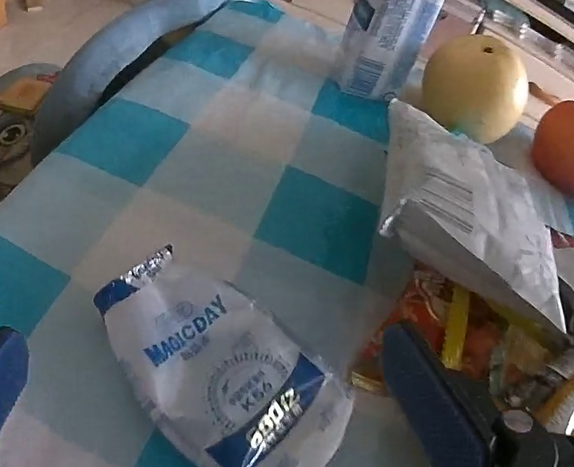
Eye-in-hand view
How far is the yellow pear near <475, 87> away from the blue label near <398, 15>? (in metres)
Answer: They're about 0.073 metres apart.
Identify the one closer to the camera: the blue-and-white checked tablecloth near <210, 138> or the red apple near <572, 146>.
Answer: The blue-and-white checked tablecloth is nearer.
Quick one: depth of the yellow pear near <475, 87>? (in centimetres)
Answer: Roughly 27.4 centimetres from the viewpoint.
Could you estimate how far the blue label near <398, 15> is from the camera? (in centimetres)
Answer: Approximately 25.2 centimetres.
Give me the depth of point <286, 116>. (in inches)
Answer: Roughly 10.3 inches.
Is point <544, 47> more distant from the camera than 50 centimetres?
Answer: Yes.
